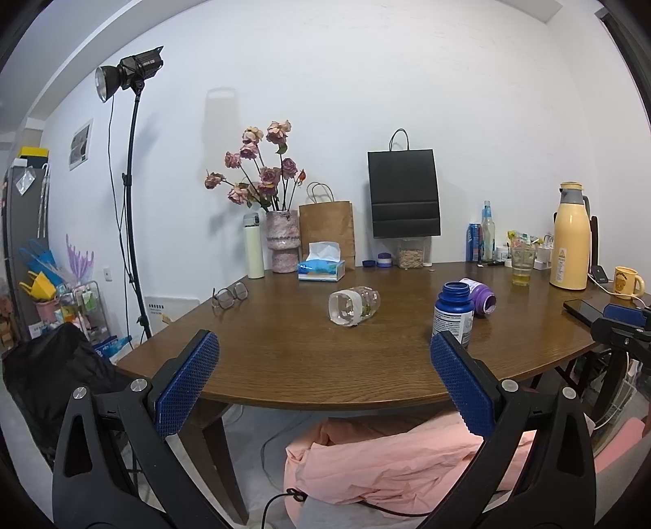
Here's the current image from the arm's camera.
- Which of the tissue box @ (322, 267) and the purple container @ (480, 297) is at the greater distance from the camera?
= tissue box
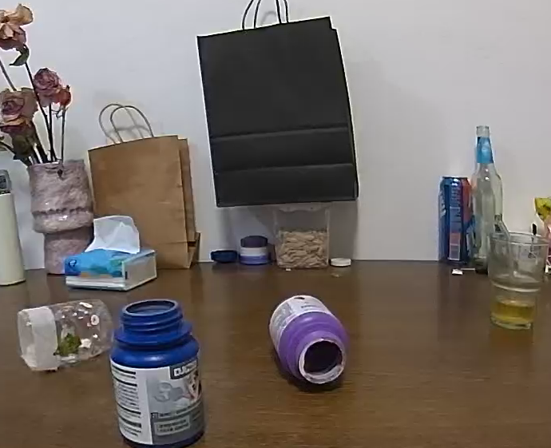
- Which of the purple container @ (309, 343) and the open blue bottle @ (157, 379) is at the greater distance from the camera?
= purple container
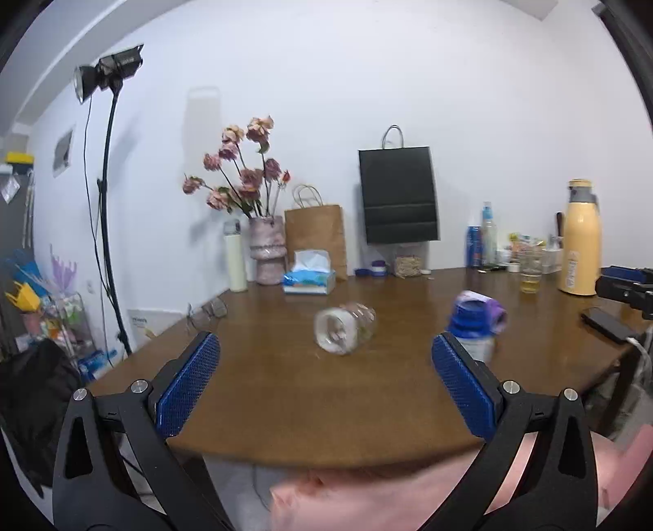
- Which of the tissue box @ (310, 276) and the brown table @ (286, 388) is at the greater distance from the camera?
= tissue box
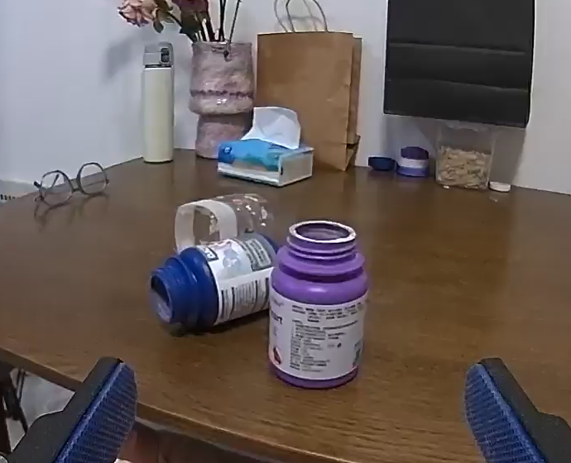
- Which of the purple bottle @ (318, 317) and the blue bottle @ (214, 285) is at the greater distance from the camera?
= blue bottle
